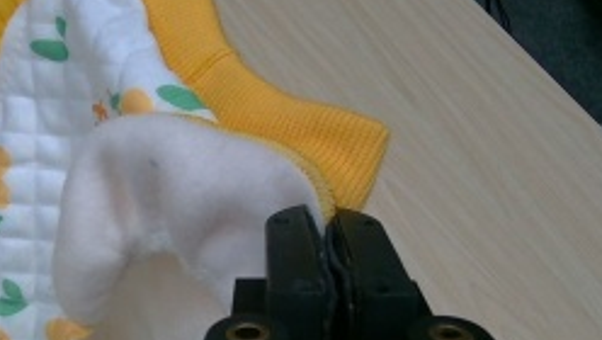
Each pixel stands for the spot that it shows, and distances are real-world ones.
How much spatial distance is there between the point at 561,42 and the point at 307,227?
1.622 meters

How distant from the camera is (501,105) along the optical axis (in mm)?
367

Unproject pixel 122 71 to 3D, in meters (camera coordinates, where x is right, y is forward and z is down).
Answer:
(-0.041, 0.121, -0.022)

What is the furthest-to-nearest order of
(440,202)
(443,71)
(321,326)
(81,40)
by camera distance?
(443,71), (440,202), (81,40), (321,326)

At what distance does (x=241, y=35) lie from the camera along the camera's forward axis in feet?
1.130

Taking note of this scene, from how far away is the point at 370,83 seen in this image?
348 mm

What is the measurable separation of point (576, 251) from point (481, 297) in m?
0.075

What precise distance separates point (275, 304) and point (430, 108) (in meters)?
0.296

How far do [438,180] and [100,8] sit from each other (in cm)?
23.0

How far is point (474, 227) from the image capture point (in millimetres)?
307

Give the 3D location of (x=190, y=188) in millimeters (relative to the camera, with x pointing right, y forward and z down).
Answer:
(-20, 94, 3)

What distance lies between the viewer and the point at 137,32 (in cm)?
13.1

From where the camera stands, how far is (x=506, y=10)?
1.525 m

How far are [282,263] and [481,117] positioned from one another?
1.004 feet

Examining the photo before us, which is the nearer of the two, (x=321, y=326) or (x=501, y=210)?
(x=321, y=326)

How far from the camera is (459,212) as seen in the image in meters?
0.310

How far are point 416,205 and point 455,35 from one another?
15.3cm

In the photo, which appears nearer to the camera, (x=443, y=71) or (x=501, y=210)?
(x=501, y=210)

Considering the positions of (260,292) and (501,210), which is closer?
(260,292)

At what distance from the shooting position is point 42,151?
16.2 cm

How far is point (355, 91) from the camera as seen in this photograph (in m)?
0.341

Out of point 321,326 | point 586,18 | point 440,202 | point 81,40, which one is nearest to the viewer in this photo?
point 321,326

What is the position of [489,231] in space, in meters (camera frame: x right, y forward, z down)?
(0.108, 0.307, 0.036)
